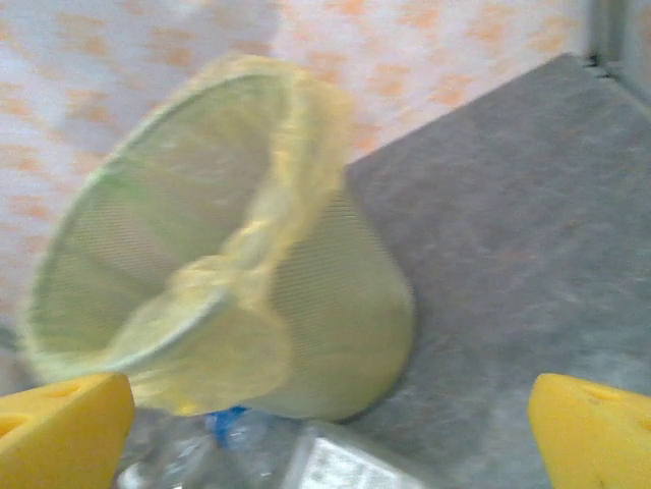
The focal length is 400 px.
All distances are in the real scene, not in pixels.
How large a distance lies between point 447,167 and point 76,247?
44.5 cm

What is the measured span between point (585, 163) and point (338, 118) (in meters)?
0.348

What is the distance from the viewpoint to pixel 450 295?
1.446 feet

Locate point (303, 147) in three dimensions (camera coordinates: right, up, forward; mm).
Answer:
(-14, 52, 220)

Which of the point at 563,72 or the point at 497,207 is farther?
the point at 563,72

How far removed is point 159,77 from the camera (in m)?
0.500

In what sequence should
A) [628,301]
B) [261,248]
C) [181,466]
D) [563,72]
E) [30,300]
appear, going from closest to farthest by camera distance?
[261,248], [30,300], [628,301], [181,466], [563,72]

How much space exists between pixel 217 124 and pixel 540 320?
1.168 ft

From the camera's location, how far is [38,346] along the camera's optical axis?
266mm

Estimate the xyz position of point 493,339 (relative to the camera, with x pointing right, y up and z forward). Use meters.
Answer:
(0.163, -0.098, 0.394)

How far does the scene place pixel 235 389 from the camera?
0.784 ft

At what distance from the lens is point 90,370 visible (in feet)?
0.710

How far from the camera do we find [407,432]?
38.7cm

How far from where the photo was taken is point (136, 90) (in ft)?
1.664

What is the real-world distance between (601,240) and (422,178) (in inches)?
9.05

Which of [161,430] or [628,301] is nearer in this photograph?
[628,301]

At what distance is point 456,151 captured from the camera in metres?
0.549
